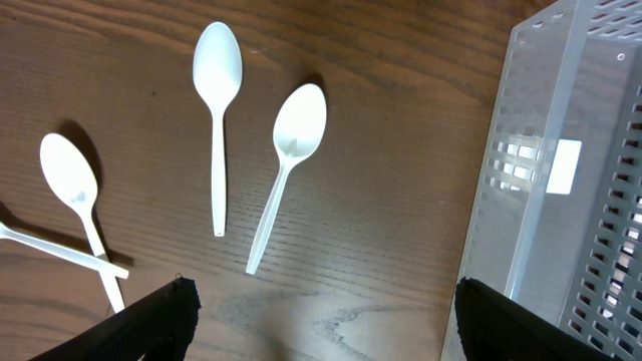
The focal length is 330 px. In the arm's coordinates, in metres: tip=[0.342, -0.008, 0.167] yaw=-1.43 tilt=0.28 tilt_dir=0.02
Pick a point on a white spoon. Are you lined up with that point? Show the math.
White spoon: pixel (67, 171)
Spot straight below the gripper: (314, 182)
Error right in the image ≈ -0.195 m
Error up in the image ≈ 0.008 m
Image right, in the arm's axes = (cos(yaw), sin(yaw)) = (cos(-1.43), sin(-1.43)) = (0.140, -0.990)
Image up, in the arm's axes = (-sin(yaw), cos(yaw)) = (0.990, 0.140)
Move = error right × image right + error up × image up = -0.195 × (0.140, -0.990) + 0.008 × (0.990, 0.140) = (-0.019, 0.194) m
Goal = tip + move = (0.342, -0.008) + (-0.019, 0.194) = (0.323, 0.186) m
Distance to move = √((-0.019)² + 0.194²) = 0.195 m
Lined up (within 0.02 m)? 0.195 ≥ 0.02, so no
